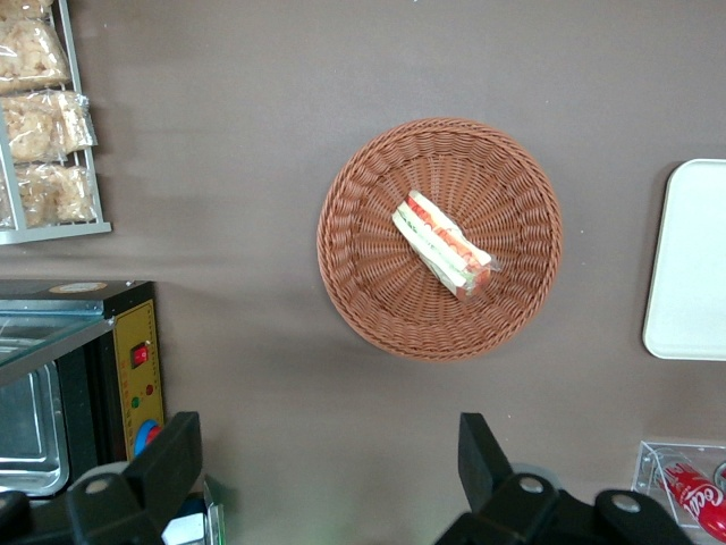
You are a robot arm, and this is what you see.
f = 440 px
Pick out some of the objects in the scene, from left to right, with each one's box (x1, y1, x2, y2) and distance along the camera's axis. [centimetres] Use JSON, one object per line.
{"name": "bagged bread", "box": [0, 19, 70, 94], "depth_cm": 50.6}
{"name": "gray metal rack", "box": [0, 0, 111, 245], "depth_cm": 52.6}
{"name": "bagged bread", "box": [0, 95, 66, 162], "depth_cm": 51.4}
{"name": "black yellow toaster oven", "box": [0, 280, 164, 498], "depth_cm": 48.0}
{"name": "bagged bread", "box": [16, 164, 96, 223], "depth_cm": 54.2}
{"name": "brown wicker basket", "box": [318, 118, 563, 362], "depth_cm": 56.2}
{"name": "white tray", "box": [643, 159, 726, 361], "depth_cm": 59.9}
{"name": "red soda bottle", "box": [656, 448, 726, 543], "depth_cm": 57.4}

